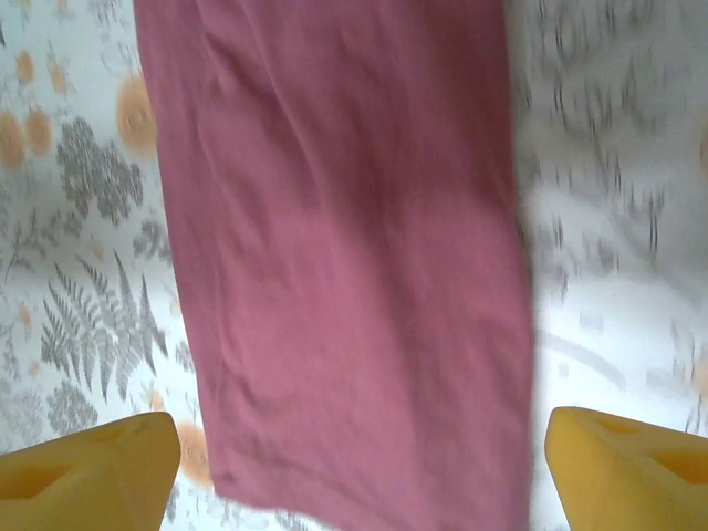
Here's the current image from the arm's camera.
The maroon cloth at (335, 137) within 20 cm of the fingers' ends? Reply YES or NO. YES
